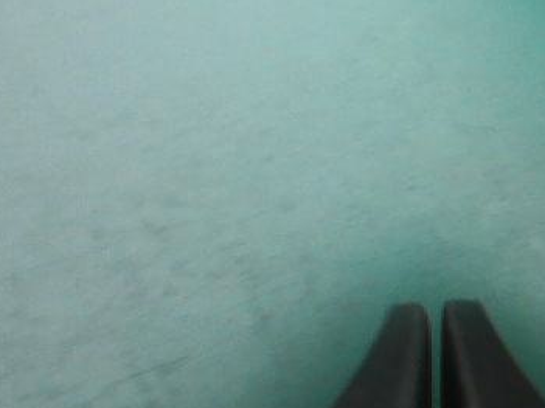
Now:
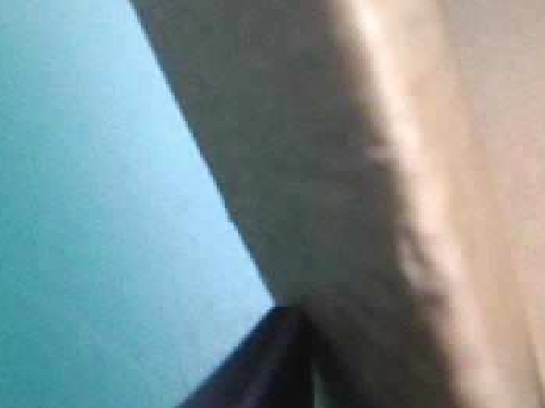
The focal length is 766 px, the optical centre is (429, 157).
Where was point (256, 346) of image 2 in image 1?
on the gripper
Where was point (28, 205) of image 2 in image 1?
out of view
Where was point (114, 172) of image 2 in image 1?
out of view
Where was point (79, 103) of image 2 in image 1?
out of view
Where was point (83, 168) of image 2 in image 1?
out of view
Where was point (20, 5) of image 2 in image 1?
out of view
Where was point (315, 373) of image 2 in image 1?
on the gripper
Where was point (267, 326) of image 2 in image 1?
on the gripper
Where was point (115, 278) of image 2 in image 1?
out of view
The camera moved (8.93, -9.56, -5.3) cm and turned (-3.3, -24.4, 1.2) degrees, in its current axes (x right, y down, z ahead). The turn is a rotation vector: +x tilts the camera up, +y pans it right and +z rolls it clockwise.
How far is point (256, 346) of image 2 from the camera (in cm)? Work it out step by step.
Match in image 1: it moves with the camera, so can't triangulate
Depth ≈ 10.0 cm
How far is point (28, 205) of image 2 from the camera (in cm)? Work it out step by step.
Match in image 1: out of view, so can't triangulate
Depth ≈ 42.9 cm
